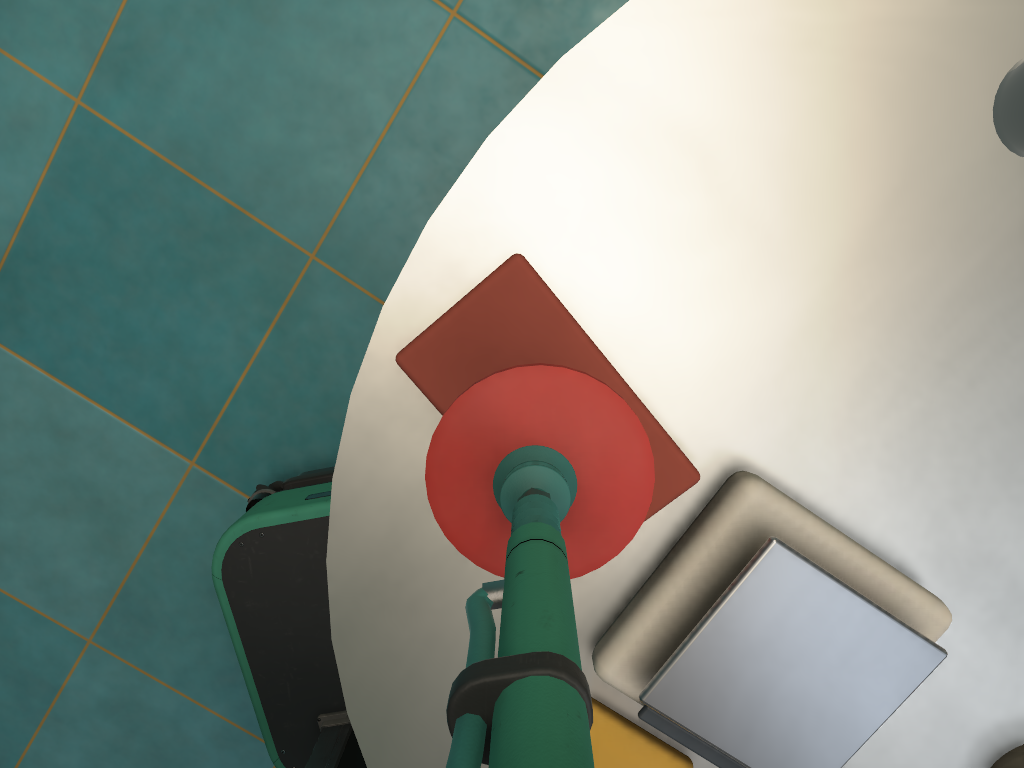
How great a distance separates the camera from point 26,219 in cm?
110.6

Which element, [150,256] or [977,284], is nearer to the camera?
[977,284]

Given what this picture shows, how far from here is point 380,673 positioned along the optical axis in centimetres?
41.4

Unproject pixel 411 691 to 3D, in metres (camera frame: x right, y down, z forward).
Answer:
(-0.072, 0.221, 0.416)

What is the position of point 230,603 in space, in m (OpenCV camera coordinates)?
(-0.467, 0.364, 0.961)

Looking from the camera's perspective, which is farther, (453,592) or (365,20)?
(365,20)

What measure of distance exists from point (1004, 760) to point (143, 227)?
1.38 metres

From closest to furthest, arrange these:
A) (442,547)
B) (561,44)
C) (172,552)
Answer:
(442,547) < (561,44) < (172,552)

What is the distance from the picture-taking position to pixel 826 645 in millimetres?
338

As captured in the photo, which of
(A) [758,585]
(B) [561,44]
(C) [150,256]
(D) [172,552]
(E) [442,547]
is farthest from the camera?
(D) [172,552]

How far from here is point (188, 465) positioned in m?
1.19

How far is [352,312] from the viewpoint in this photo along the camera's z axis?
112.2 centimetres

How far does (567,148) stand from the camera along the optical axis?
1.119 feet

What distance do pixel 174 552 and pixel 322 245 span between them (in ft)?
2.40

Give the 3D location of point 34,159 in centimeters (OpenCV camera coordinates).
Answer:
(-89.4, -42.0, 108.4)

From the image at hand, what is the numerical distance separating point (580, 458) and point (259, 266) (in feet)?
3.46

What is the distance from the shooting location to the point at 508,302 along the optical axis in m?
0.34

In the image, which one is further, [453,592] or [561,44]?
[561,44]

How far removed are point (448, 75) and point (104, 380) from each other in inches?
35.45

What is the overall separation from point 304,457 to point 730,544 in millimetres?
1000

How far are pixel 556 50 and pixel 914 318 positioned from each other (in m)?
0.88

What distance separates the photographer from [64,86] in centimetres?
105.7

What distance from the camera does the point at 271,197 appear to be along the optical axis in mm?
1084
